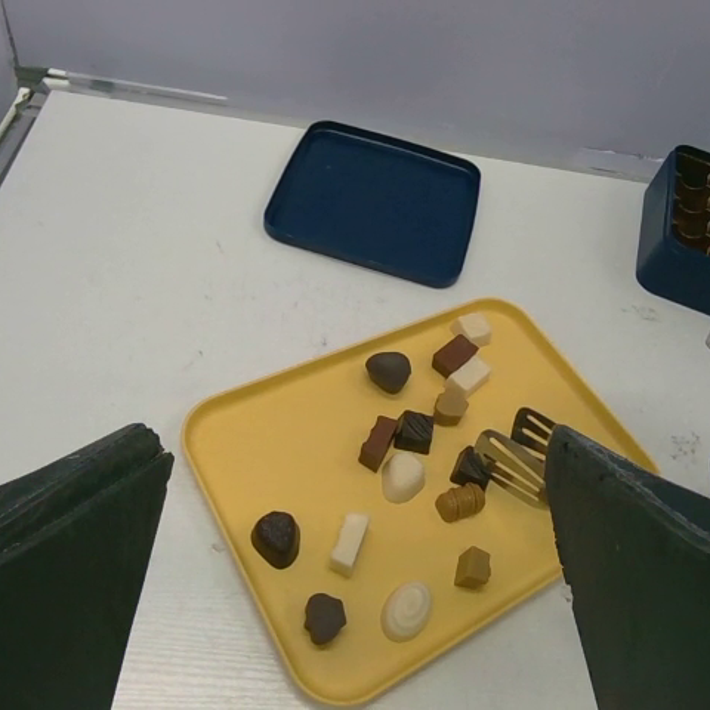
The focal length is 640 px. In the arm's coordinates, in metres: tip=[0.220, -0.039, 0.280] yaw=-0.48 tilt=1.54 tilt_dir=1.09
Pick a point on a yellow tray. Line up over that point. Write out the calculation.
Yellow tray: pixel (275, 432)
Where the gripper would land: (273, 677)
Error right in the image ≈ -0.015 m
Error up in the image ≈ 0.158 m
Image right, in the arm's axes = (cos(yaw), sin(yaw)) = (cos(-0.48), sin(-0.48)) = (0.887, -0.462)
Image up, in the arm's axes = (-sin(yaw), cos(yaw)) = (0.462, 0.887)
Move = error right · image right + error up · image up = -0.015 · (0.887, -0.462) + 0.158 · (0.462, 0.887) = (0.060, 0.147) m
Target = tip + move = (0.220, -0.039) + (0.060, 0.147) = (0.280, 0.108) m
Distance to move = √(0.060² + 0.147²) = 0.159 m
Lined up already (within 0.02 m)? 0.159 ≥ 0.02, so no
